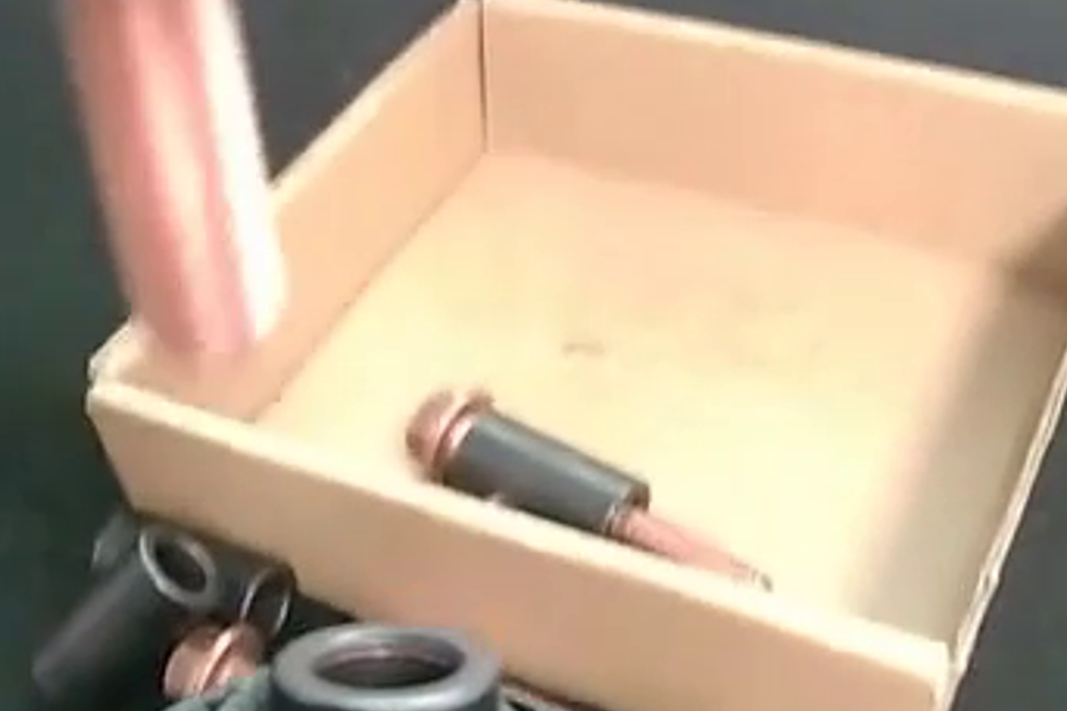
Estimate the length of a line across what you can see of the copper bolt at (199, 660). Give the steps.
True size ≈ 1.7 cm
Edges: (164, 677), (258, 634)
Apparent size = √((258 - 164)² + (677 - 634)²) = 103 px
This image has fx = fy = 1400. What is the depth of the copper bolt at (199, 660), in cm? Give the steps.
Distance from the camera = focal length × true size / apparent size = 1400 × 1.7 / 103 = 23.1 cm
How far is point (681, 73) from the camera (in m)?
0.318
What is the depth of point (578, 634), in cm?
22.6
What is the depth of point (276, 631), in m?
0.251
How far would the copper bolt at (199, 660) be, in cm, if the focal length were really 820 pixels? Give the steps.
Distance from the camera = focal length × true size / apparent size = 820 × 1.7 / 103 = 13.5 cm
